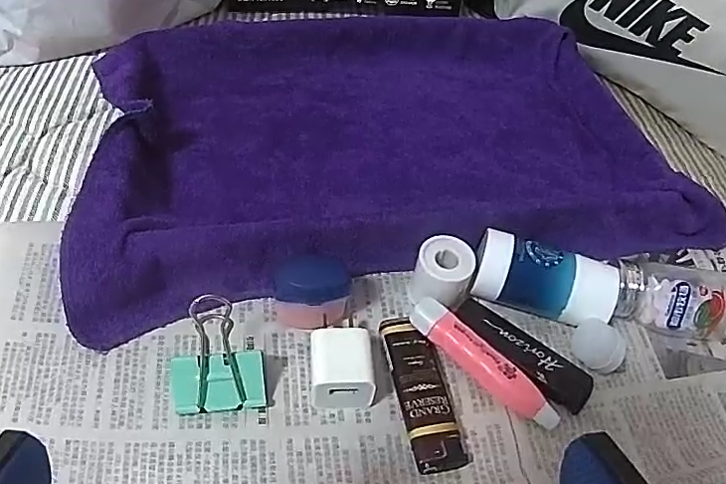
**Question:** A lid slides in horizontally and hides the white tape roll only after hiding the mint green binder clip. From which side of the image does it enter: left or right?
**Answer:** left

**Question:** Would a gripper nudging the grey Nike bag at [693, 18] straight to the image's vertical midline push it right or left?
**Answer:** left

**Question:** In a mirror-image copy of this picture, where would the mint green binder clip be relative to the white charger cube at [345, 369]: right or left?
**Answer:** right

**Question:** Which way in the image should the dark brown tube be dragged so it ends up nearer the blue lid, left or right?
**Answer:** left

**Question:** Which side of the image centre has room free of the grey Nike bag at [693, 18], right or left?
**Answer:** left

